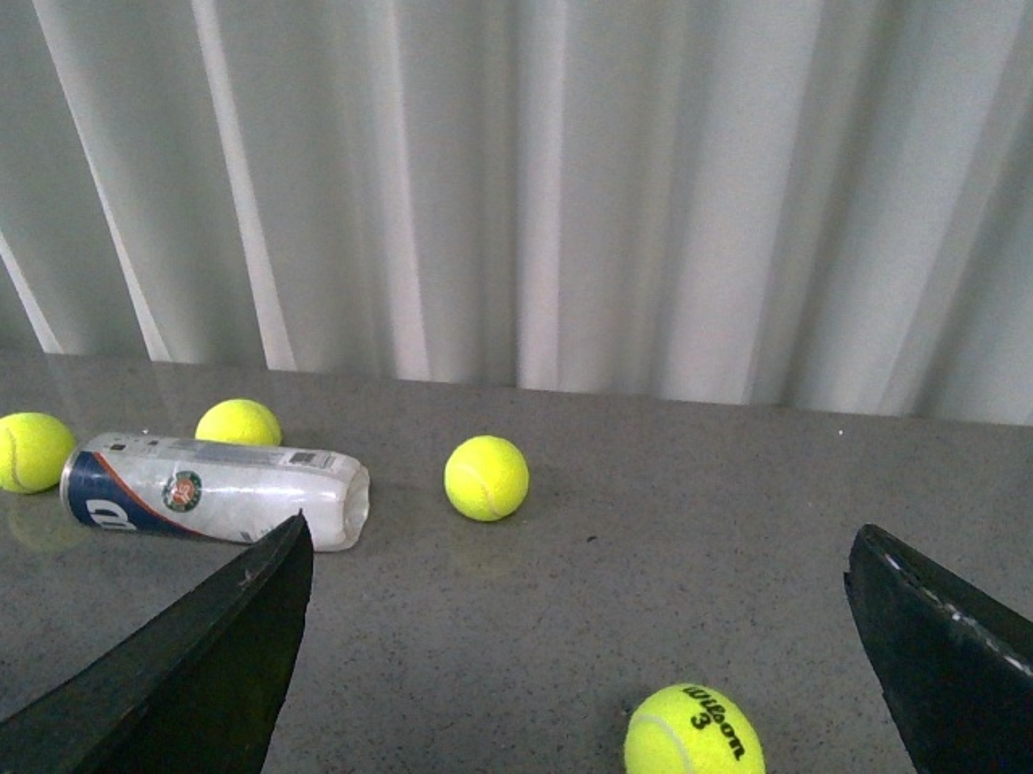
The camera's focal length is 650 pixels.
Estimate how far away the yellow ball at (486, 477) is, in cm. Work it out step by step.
True size ≈ 6.7 cm
Edges: (486, 436), (486, 520)
Size in the image = 520 - 436 = 84 px
Depth = focal length · true size / size in the image = 650 · 6.7 / 84 = 51.8 cm
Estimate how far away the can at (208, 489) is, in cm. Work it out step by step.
True size ≈ 23.0 cm
Edges: (62, 475), (369, 505)
Size in the image = √((369 - 62)² + (505 - 475)²) = 308 px
Depth = focal length · true size / size in the image = 650 · 23.0 / 308 = 48.5 cm
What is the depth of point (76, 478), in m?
0.48
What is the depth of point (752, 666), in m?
0.41
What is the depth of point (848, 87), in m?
0.56
